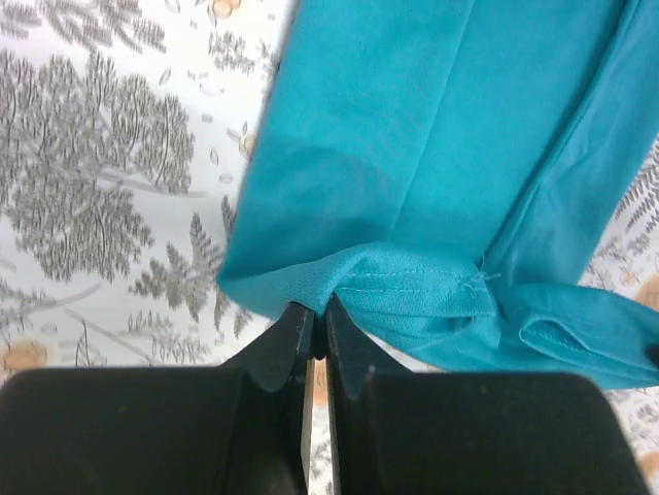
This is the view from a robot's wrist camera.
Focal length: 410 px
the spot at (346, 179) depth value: 22.2 centimetres
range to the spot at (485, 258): 27.0 centimetres
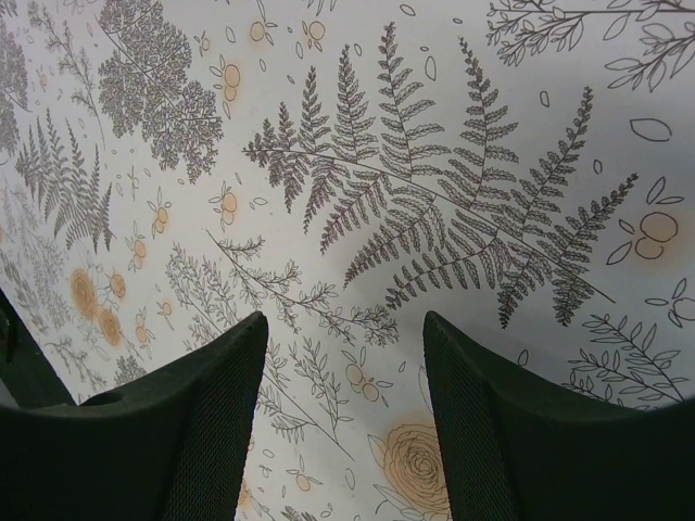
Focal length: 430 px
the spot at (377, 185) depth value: 16.6 centimetres
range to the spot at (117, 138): 26.4 centimetres
